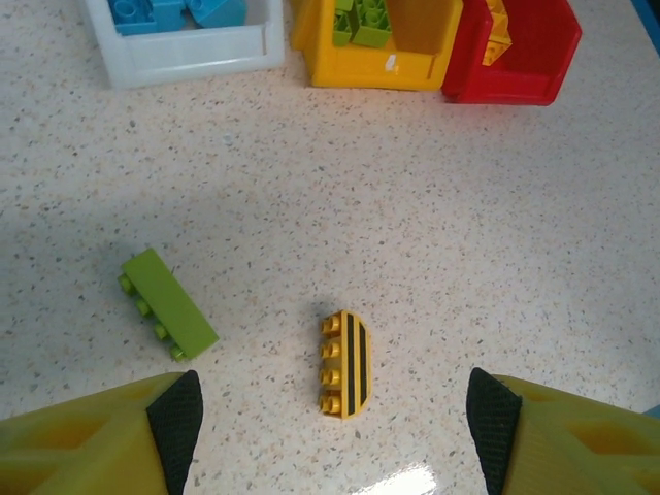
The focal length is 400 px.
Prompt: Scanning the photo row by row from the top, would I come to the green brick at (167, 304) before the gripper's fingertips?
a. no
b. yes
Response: b. yes

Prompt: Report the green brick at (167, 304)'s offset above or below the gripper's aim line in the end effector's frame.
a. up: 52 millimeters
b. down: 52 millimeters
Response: b. down: 52 millimeters

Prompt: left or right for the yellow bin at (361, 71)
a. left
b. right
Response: b. right

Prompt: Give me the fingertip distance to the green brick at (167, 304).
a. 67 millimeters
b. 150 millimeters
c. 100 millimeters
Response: b. 150 millimeters

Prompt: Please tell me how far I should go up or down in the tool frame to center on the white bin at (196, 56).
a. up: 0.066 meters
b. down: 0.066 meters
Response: a. up: 0.066 meters

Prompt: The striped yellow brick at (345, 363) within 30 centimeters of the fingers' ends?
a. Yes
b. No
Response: a. Yes

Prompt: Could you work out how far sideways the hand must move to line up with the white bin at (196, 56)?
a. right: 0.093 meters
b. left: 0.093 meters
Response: b. left: 0.093 meters

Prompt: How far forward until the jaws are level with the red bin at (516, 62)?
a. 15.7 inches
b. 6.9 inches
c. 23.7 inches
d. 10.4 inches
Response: a. 15.7 inches

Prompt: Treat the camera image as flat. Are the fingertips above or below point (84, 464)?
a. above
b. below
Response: a. above

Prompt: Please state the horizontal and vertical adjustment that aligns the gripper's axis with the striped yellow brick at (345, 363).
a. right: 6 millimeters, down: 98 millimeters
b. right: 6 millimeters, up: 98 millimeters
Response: a. right: 6 millimeters, down: 98 millimeters

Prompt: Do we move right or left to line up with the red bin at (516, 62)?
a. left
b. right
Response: b. right

